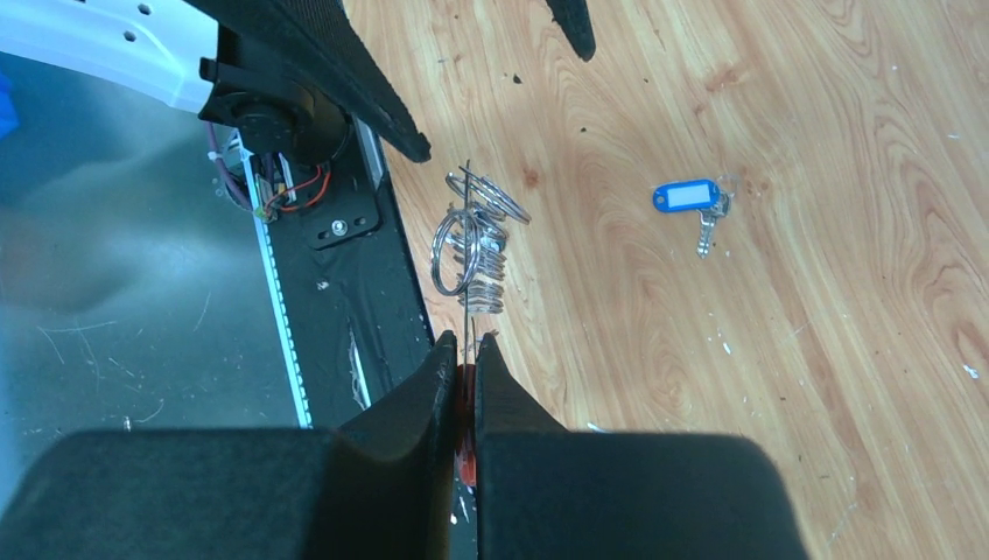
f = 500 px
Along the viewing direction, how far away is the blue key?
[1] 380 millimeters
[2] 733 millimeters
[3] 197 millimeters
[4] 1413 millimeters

[1]

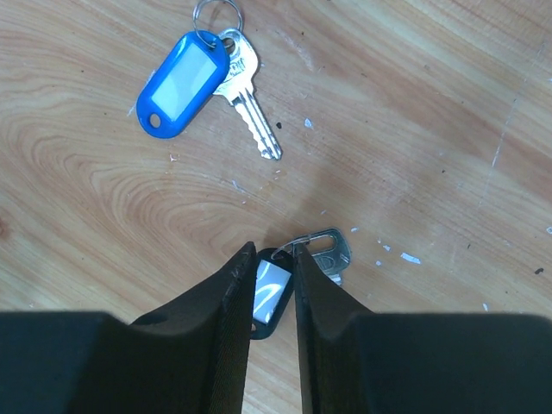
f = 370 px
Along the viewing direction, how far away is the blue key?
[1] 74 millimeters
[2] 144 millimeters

[2]

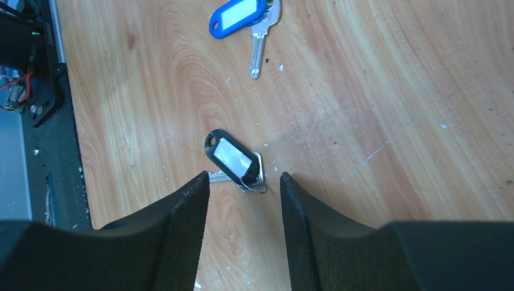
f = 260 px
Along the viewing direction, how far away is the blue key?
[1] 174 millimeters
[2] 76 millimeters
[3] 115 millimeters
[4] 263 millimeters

[1]

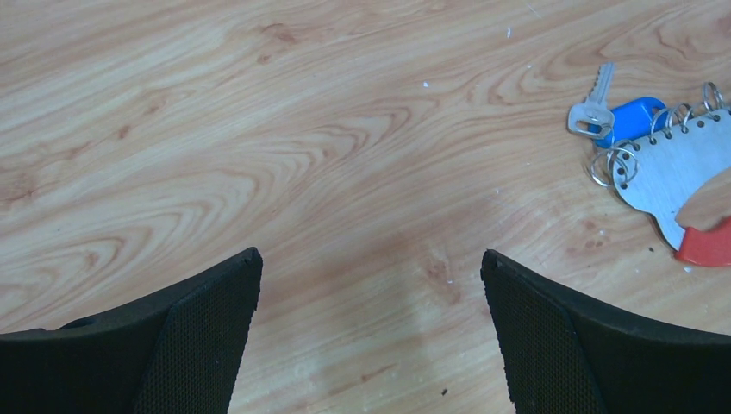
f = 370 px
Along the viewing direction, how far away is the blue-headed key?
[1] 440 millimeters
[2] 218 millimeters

[2]

